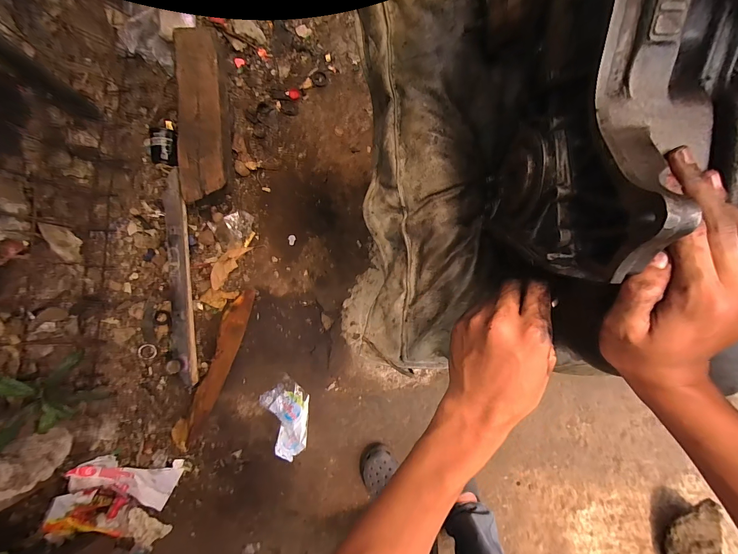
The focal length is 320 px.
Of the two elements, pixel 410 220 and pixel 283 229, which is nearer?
pixel 410 220

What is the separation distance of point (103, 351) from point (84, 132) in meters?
0.526

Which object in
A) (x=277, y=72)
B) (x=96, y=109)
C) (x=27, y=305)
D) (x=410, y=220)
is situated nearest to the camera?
(x=410, y=220)

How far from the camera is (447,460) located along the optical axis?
0.244 meters

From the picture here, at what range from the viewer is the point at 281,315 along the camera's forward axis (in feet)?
2.947

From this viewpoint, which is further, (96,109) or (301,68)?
(301,68)

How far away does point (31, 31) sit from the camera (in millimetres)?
690

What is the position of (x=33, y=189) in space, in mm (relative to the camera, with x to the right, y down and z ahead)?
(-721, -187, 684)

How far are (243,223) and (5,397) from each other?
59.4 cm

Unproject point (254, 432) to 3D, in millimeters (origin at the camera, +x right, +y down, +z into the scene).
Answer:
(-309, 420, 863)

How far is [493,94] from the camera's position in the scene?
1.263 feet

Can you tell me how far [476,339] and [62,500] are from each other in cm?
108.8

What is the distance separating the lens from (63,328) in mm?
734

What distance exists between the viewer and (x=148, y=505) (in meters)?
0.838

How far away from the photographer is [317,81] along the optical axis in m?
0.960

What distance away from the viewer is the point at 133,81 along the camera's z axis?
2.780 ft

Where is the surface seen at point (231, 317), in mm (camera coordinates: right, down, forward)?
(-372, 110, 859)

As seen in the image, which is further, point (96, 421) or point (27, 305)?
point (96, 421)

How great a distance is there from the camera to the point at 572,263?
0.224 metres

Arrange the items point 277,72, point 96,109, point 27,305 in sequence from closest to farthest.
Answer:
point 27,305, point 96,109, point 277,72

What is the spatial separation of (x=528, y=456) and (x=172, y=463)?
0.961 meters

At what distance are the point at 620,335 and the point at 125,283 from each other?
0.999 meters

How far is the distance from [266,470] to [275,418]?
5.52 inches
